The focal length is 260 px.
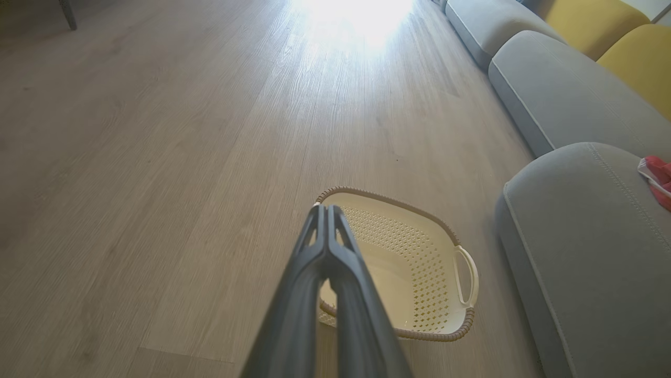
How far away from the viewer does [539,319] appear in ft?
1.752

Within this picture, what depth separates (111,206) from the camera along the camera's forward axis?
0.491 meters

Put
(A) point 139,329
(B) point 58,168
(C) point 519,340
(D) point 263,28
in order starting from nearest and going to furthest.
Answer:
1. (A) point 139,329
2. (B) point 58,168
3. (C) point 519,340
4. (D) point 263,28

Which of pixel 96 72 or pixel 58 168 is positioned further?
pixel 96 72

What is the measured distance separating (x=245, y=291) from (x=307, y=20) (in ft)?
4.388

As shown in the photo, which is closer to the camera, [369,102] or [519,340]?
[519,340]

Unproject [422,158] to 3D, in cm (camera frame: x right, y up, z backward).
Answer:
(31.1, 7.8, -88.6)

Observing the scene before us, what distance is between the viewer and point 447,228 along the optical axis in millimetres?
503

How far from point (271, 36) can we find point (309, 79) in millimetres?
316

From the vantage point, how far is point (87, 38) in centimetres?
75.3

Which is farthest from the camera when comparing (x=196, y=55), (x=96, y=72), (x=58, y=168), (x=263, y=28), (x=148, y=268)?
(x=263, y=28)

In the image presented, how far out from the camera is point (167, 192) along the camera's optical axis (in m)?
0.542

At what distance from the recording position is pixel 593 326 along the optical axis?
42.9 centimetres

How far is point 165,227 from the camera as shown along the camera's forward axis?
49.8 centimetres

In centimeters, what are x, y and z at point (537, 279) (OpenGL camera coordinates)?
(45.6, -21.9, -55.1)

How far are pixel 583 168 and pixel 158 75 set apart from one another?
44.00 inches

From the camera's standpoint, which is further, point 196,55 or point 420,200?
point 196,55

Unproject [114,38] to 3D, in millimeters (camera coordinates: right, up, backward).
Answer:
(-696, 456, -790)

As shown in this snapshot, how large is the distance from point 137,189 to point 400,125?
832mm

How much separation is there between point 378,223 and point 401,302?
171mm

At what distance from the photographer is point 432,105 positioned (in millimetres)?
1152

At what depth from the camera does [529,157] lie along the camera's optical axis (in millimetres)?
1141

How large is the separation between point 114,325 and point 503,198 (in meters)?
0.896
